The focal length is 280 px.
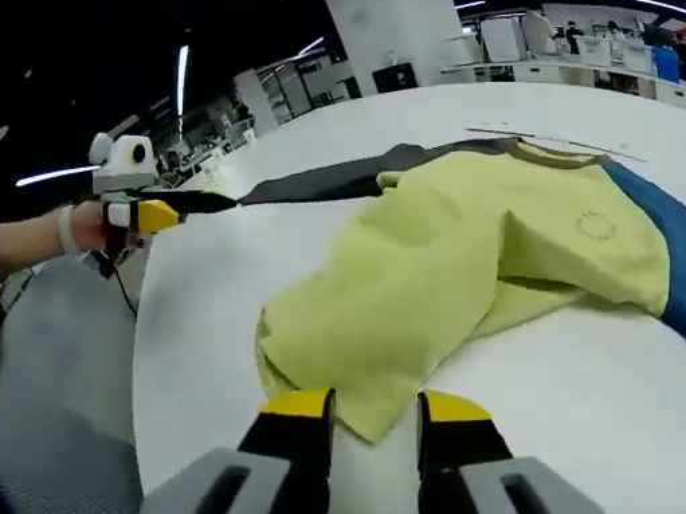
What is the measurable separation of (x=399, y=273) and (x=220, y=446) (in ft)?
0.482

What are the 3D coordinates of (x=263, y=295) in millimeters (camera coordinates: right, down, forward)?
(-68, 33, 234)

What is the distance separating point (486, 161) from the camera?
0.850ft

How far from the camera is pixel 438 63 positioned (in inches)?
88.91

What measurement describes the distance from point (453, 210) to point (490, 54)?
243.6 cm

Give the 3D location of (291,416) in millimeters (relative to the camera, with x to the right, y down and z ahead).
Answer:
(-19, 55, 86)

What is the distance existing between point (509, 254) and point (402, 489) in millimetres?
129

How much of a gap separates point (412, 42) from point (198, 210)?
9.129ft

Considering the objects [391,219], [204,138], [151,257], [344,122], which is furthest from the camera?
[204,138]

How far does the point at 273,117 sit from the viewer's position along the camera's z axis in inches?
216.42

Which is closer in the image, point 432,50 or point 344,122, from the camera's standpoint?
point 344,122

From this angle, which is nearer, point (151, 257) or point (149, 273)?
point (149, 273)

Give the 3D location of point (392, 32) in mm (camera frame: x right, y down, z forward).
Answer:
(424, -2213, 2114)

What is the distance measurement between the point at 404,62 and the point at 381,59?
1.018 ft

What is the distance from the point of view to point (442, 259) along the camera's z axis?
135 millimetres

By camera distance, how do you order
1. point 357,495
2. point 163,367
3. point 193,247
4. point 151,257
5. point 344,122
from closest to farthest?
point 357,495
point 163,367
point 193,247
point 151,257
point 344,122

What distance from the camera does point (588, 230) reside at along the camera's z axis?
0.139 m

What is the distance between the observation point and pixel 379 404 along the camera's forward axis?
0.384 feet

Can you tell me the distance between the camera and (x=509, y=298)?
0.441 feet

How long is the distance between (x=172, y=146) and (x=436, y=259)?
6.454 meters

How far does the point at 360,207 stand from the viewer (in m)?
0.296

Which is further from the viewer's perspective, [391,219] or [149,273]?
[149,273]

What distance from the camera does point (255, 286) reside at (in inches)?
9.92
